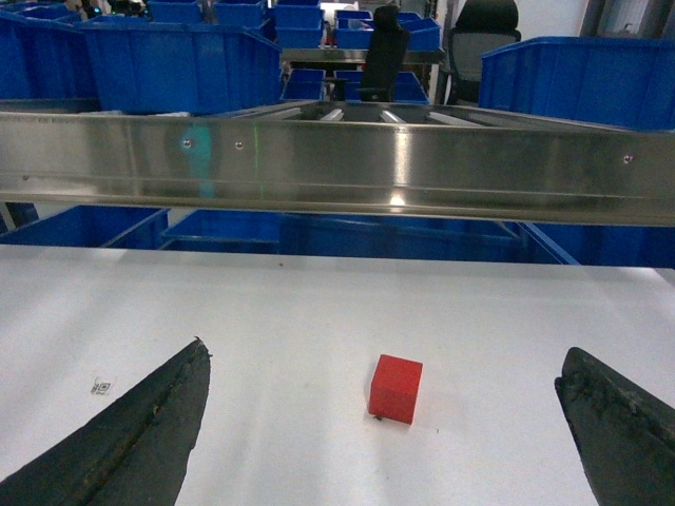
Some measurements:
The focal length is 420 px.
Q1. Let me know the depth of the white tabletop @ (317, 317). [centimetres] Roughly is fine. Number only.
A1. 45

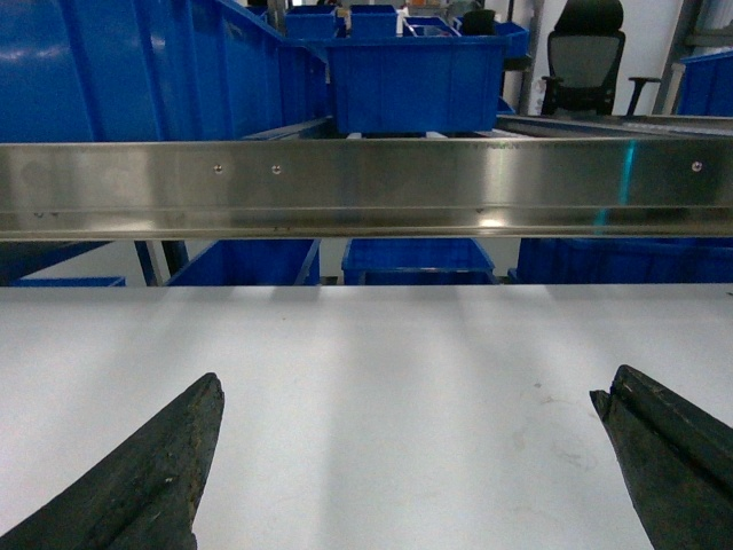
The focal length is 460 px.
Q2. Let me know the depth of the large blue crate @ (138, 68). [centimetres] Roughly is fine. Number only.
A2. 44

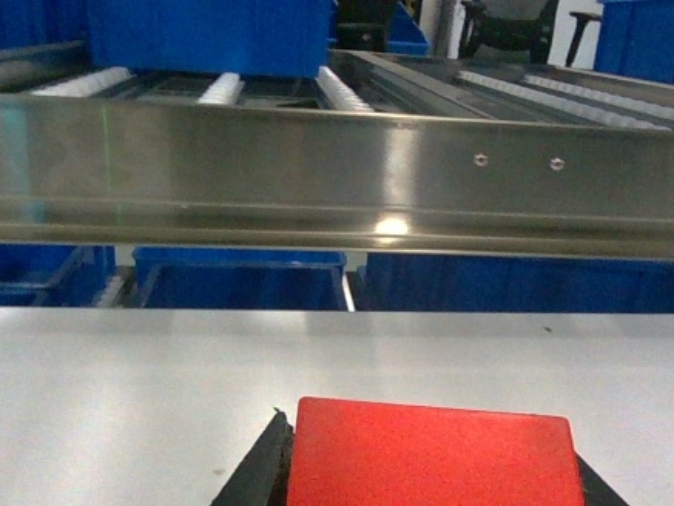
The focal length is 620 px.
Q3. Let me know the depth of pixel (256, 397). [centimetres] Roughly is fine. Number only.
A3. 43

